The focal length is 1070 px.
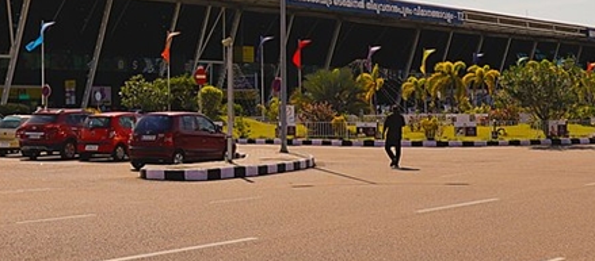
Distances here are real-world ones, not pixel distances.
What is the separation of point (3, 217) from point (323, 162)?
55.2ft

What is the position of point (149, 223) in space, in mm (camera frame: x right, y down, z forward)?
(-1926, 1225, 13912)

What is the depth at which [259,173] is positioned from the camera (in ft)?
82.7

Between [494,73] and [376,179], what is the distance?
49.7 metres

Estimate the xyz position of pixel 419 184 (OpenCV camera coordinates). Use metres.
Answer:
(2.36, 1.06, 21.50)

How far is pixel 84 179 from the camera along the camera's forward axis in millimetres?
23076

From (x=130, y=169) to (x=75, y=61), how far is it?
46.7 metres

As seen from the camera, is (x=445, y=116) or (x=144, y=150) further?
(x=445, y=116)

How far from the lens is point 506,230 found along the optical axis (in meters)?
13.6

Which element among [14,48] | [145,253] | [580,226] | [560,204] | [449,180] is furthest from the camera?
[14,48]

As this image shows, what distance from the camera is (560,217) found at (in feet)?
50.3

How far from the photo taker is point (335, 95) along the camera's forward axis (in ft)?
203

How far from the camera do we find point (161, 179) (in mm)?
23248

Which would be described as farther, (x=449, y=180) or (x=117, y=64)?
(x=117, y=64)

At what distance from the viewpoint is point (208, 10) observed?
7745 centimetres

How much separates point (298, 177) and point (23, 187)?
6.38 meters

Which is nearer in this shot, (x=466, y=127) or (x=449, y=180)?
(x=449, y=180)

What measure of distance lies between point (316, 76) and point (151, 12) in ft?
57.2

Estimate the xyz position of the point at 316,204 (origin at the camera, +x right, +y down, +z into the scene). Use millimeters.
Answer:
(281, 1158, 16878)

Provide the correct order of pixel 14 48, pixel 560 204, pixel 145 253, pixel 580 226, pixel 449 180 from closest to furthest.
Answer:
pixel 145 253 → pixel 580 226 → pixel 560 204 → pixel 449 180 → pixel 14 48

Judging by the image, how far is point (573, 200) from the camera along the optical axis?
17883 millimetres

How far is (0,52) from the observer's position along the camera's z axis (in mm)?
67347

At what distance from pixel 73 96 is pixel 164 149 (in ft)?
153
